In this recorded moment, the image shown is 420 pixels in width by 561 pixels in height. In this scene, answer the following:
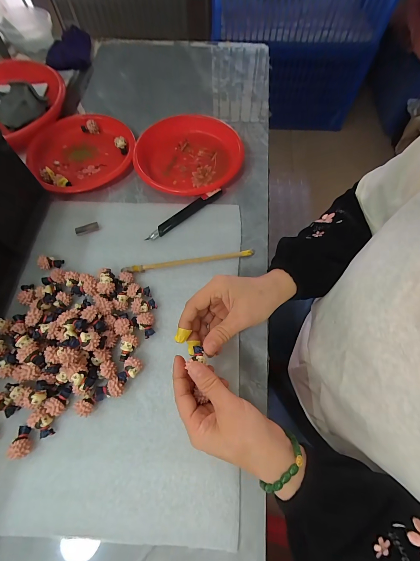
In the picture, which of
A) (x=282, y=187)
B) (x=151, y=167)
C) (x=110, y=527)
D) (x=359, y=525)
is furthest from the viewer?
(x=282, y=187)

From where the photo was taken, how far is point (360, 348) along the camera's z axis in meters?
0.246

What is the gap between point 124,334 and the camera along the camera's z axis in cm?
31.0

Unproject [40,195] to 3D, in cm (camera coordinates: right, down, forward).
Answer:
(-26.1, -13.2, 40.3)

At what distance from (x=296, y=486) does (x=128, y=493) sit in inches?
6.56

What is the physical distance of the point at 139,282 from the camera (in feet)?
1.176

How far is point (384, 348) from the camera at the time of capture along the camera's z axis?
222 mm

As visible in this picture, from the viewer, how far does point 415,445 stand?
0.187m

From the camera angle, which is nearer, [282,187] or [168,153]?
[168,153]

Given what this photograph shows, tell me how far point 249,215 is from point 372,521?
357mm

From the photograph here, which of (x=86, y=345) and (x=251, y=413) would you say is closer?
(x=251, y=413)

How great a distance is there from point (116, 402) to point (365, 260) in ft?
1.000

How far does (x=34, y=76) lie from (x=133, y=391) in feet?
2.308

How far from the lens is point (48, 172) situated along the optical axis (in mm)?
432

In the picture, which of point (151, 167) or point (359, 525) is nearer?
point (359, 525)

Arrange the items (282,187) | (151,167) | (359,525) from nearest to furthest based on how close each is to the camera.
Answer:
(359,525)
(151,167)
(282,187)

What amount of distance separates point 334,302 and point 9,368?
0.375 m

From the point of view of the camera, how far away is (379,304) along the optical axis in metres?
0.232

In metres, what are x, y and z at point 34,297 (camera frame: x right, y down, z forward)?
(-0.228, 0.022, 0.339)

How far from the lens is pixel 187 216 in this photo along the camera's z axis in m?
0.399

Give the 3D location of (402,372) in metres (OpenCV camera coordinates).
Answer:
(0.152, 0.072, 0.206)

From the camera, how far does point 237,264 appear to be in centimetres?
37.1

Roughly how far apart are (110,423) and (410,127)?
1919mm
